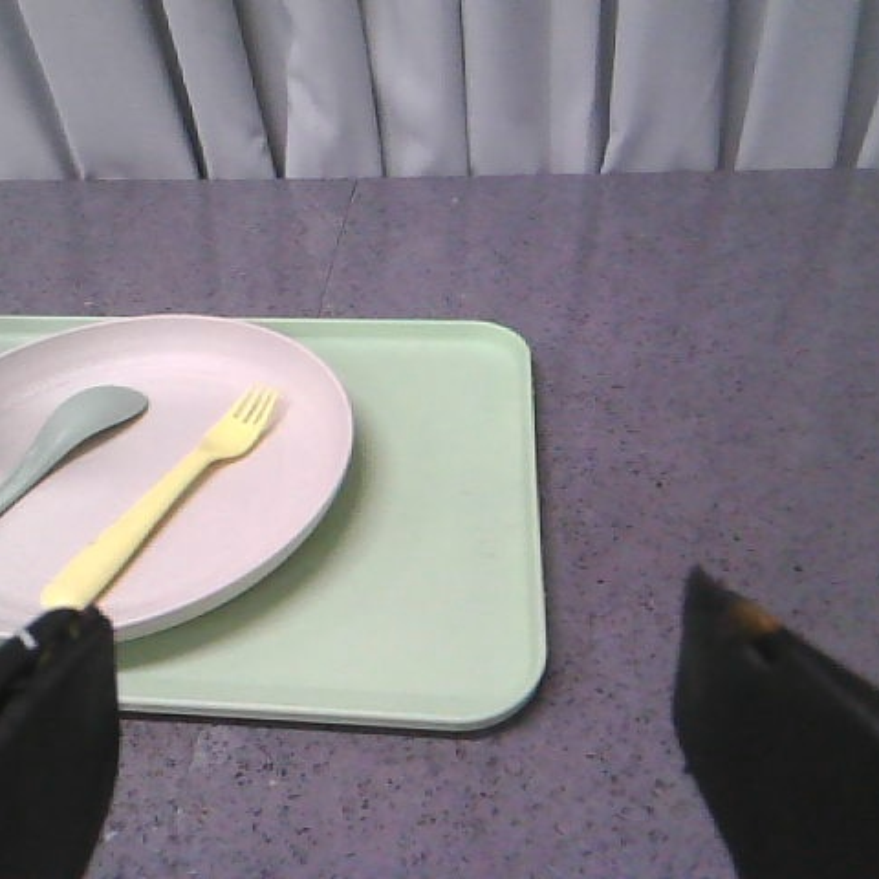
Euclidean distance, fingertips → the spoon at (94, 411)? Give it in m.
about 0.384 m

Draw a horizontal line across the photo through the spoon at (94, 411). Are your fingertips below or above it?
below

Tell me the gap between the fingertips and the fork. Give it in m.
about 0.355 m

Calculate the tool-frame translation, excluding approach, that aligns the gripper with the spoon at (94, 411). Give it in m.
0.149 m to the left and 0.090 m down

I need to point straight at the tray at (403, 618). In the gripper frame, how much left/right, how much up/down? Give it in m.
0.009 m to the right and 0.135 m down

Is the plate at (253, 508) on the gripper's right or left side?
left

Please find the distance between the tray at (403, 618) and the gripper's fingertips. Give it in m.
about 0.258 m

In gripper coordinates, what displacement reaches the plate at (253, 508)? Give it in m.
0.061 m to the left, 0.117 m down and 0.284 m forward

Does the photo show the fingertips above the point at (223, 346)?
no

